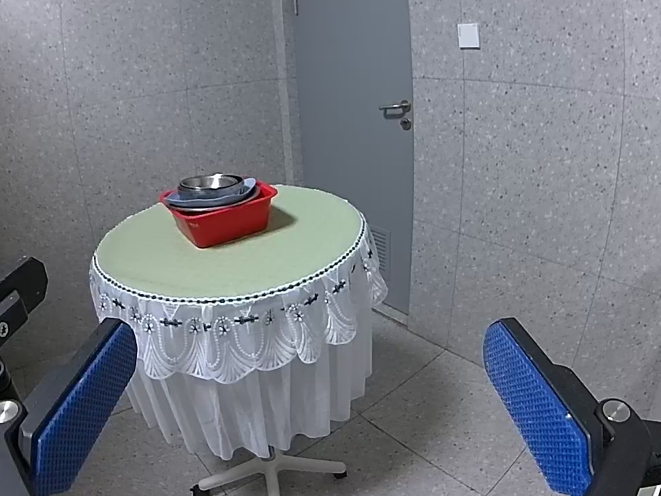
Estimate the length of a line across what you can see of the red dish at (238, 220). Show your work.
True span ~ 18.9 cm
Opposite edges: (175, 220), (269, 210)
Apparent span = sqrt((269 - 175)**2 + (220 - 210)**2) = 95 px
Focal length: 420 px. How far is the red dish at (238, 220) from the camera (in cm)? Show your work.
Depth = focal length * true span / apparent span = 420 * 18.9 / 95 = 83.6 cm
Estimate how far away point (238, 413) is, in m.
0.703
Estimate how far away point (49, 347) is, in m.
1.751
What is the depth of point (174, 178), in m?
2.013
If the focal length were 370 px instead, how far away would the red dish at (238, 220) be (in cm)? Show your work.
Depth = focal length * true span / apparent span = 370 * 18.9 / 95 = 73.6 cm
